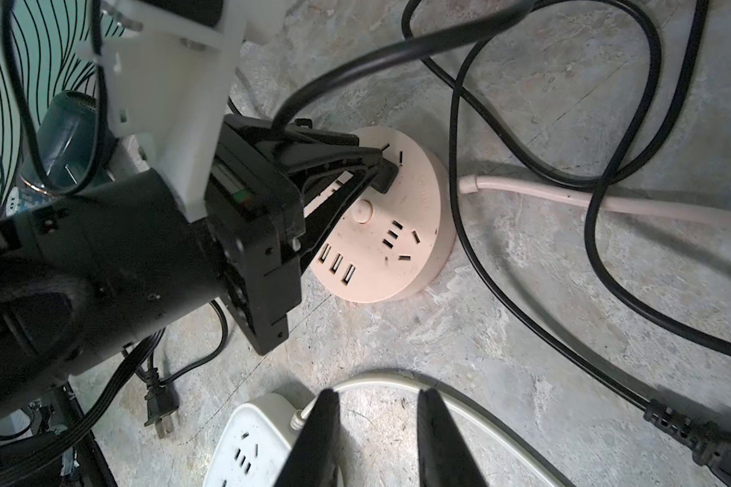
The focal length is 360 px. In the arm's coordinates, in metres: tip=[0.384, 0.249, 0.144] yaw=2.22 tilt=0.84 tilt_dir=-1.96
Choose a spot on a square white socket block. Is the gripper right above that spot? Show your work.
Square white socket block: at (245, 459)
Where the gripper would land: (487, 348)
Gap right in the image ≈ -0.166 m
Gap up in the image ≈ -0.078 m
Image right, in the arm's axes = (cos(yaw), sin(yaw)) = (cos(2.22), sin(2.22)) = (-0.605, 0.797)
Image up, in the arm's axes = (-sin(yaw), cos(yaw)) = (-0.797, -0.605)
Move = gap right × image right + gap up × image up = -0.166 × (-0.605, 0.797) + (-0.078) × (-0.797, -0.605) = (0.163, -0.085) m
Target = tip + move = (0.384, 0.249) + (0.163, -0.085) = (0.547, 0.164) m
Length of the move = √(0.163² + (-0.085)²) = 0.184 m
Lined up (within 0.02 m)? 0.184 ≥ 0.02, so no
